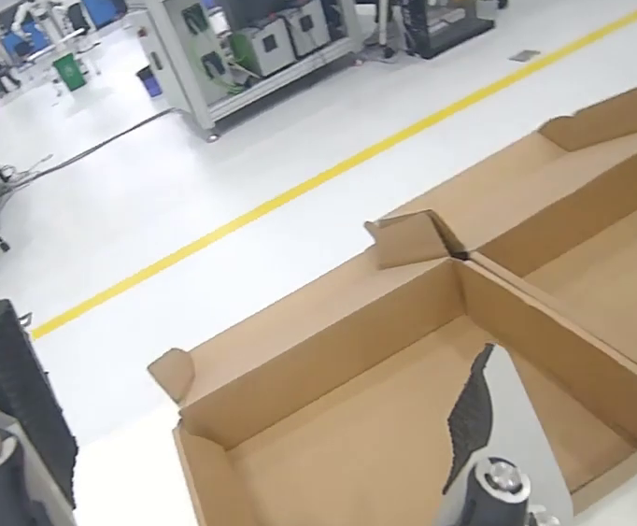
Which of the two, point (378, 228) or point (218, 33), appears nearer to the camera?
point (378, 228)

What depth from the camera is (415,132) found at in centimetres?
234.0

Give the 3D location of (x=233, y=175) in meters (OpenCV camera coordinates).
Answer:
(-0.478, -0.491, 2.539)

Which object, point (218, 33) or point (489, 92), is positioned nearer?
point (489, 92)

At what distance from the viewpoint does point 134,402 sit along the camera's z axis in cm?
144.9

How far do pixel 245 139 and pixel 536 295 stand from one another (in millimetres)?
2642

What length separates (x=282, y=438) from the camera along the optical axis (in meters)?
0.42

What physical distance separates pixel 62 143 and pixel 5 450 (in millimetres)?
4692

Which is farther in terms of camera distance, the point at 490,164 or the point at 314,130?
the point at 314,130

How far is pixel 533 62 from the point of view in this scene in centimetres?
255.8

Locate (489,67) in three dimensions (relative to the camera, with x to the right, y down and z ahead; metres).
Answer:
(0.902, -1.032, 2.657)

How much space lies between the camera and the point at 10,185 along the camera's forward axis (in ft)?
11.83

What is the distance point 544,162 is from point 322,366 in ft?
1.61

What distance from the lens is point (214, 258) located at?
77.88 inches

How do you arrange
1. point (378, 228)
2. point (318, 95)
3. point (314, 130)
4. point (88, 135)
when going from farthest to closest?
point (88, 135), point (318, 95), point (314, 130), point (378, 228)

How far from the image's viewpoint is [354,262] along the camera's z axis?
2.310ft

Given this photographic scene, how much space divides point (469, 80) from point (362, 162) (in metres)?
0.82

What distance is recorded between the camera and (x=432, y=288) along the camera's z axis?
1.543 ft

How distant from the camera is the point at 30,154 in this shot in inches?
155.87

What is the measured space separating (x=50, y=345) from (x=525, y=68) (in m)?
2.69

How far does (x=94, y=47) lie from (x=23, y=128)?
186.0 cm

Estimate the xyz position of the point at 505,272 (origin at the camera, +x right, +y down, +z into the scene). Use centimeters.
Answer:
(16.5, 1.0, 42.7)

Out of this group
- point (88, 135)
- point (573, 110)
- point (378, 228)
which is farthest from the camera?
point (88, 135)
